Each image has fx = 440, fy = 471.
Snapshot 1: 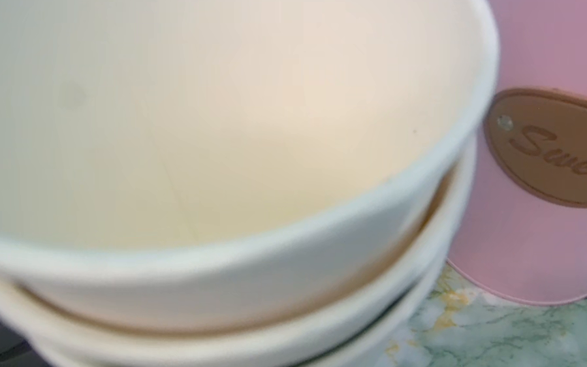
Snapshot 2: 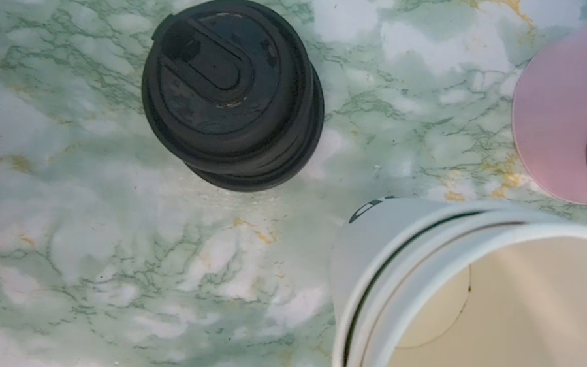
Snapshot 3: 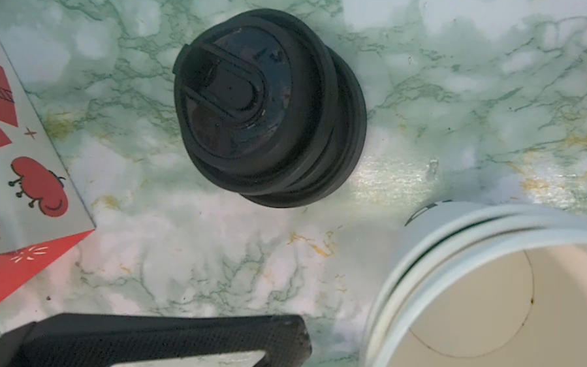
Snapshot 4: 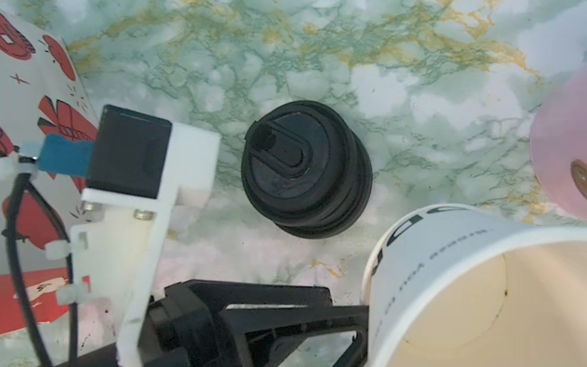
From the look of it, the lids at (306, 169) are 30.7 cm from the camera.
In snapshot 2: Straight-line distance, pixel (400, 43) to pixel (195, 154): 13.9 cm.
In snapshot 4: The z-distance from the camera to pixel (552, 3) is 31.0 cm.
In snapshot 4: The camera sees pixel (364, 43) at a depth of 35.1 cm.
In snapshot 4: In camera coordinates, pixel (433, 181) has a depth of 32.6 cm.
